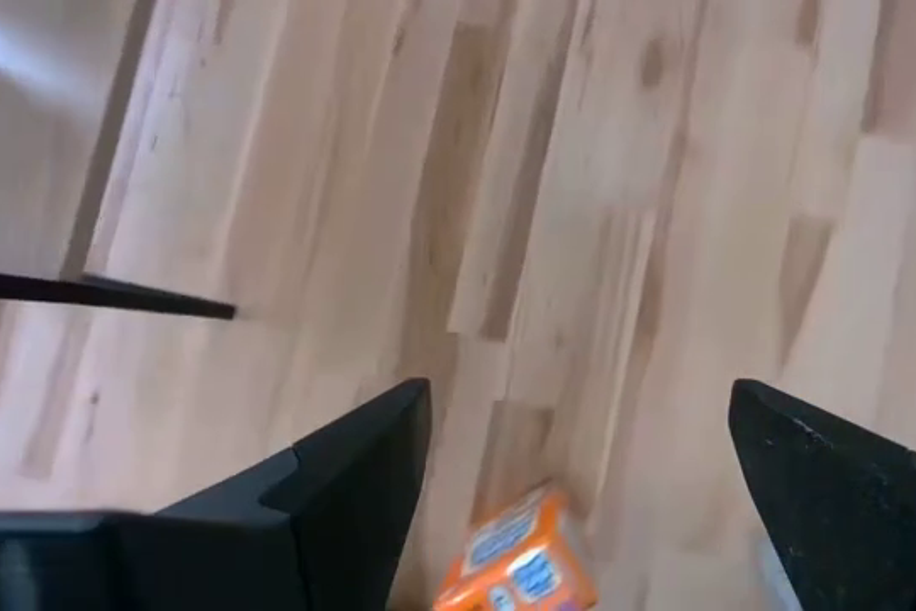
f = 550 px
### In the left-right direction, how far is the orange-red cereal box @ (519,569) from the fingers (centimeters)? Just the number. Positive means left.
+1.9

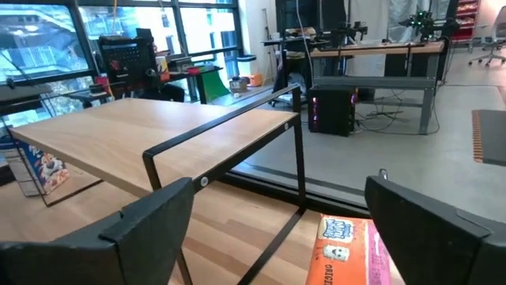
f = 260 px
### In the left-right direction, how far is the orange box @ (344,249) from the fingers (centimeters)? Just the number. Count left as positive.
-3.9

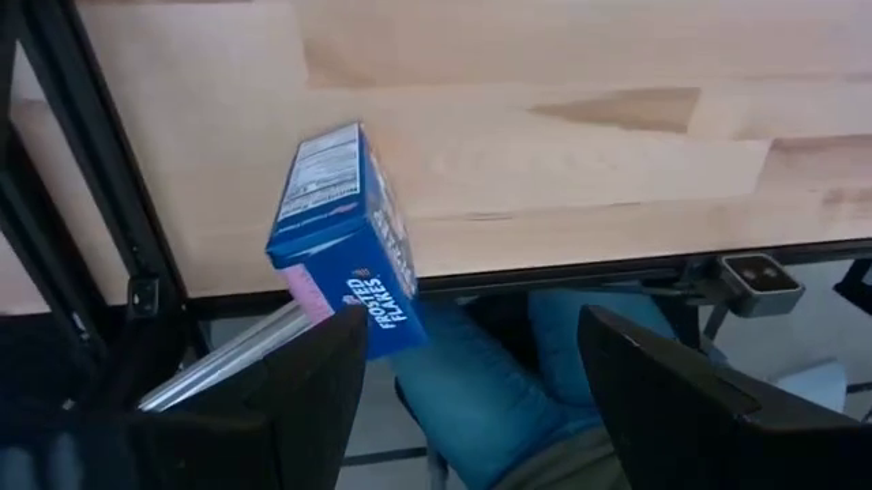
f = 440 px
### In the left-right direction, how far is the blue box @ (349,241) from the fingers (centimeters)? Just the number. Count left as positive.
+4.5

